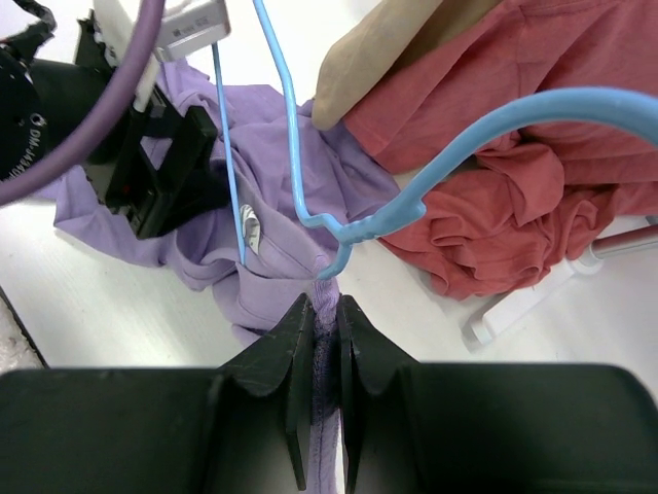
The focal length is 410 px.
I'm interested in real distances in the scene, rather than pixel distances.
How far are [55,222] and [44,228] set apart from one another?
12 millimetres

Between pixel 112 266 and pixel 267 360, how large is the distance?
35.2cm

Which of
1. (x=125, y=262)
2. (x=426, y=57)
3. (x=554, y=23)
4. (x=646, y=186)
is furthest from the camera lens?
(x=646, y=186)

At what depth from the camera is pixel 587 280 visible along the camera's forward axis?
0.517 m

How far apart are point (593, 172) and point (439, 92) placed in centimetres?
25.2

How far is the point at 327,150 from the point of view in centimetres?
42.4

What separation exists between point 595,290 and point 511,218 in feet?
0.631

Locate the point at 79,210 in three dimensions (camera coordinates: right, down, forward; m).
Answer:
(-0.230, -0.033, 0.376)

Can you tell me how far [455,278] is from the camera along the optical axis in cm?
43.1

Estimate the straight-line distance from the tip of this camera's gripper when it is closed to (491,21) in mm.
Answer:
204

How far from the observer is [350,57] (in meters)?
0.325

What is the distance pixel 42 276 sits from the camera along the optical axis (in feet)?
1.197

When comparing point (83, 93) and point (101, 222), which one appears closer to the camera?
point (83, 93)

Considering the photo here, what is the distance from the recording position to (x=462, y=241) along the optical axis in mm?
426

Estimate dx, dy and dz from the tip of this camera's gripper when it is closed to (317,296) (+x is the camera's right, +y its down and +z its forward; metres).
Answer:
(-0.003, -0.005, -0.026)

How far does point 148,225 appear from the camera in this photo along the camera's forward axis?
0.257m

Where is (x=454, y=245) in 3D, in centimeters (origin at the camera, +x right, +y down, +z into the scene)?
(13.7, 0.0, 43.0)

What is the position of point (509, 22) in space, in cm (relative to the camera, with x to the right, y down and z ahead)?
(10.9, -13.1, 23.6)

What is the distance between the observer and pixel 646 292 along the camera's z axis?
0.541 metres

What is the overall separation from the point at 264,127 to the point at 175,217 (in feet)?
0.557

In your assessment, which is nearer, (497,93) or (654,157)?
(497,93)

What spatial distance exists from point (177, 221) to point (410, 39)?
204mm

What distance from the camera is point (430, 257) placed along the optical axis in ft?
1.437

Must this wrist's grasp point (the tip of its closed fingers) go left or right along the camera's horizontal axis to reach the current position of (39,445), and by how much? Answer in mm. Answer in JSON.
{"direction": "left", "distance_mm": 22}

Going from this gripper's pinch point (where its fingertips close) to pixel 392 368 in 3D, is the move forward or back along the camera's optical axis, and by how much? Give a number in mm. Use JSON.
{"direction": "back", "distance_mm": 71}

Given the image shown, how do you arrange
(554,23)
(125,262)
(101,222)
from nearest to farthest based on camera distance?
(554,23), (101,222), (125,262)

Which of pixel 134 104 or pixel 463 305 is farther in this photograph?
pixel 463 305
